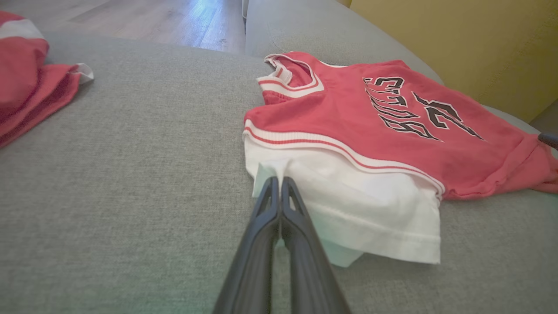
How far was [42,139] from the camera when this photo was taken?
0.128 meters

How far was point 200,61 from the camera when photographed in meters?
0.254

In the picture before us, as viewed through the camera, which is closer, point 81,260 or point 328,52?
point 81,260

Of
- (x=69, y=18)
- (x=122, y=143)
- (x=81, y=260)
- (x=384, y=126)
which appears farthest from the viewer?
(x=69, y=18)

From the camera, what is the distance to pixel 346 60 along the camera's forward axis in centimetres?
51.5

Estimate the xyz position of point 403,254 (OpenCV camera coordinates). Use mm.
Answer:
(72, 51, 121)

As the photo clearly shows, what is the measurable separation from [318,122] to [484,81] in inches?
27.28

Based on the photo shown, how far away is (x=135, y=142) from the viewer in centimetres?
14.2

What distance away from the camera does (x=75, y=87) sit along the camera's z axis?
0.159 m

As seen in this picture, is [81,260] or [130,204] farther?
[130,204]

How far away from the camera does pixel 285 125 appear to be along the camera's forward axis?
6.82 inches

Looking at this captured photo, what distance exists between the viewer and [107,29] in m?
1.102

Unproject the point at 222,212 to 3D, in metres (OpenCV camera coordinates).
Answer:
(-0.033, 0.027, 0.123)

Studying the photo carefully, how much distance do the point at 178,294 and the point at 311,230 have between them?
0.070 m

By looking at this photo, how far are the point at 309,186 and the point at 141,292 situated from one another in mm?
90

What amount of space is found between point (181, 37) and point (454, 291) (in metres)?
1.553

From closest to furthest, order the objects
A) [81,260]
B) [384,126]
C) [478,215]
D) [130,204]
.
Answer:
[81,260] → [130,204] → [478,215] → [384,126]

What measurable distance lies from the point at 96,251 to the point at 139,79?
6.41 inches

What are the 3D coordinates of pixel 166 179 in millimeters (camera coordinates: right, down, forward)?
(-68, 8, 129)

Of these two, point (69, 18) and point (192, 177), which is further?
point (69, 18)

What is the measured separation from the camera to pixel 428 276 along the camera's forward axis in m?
0.126

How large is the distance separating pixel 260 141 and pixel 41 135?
14.3 centimetres

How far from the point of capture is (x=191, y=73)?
22.1cm
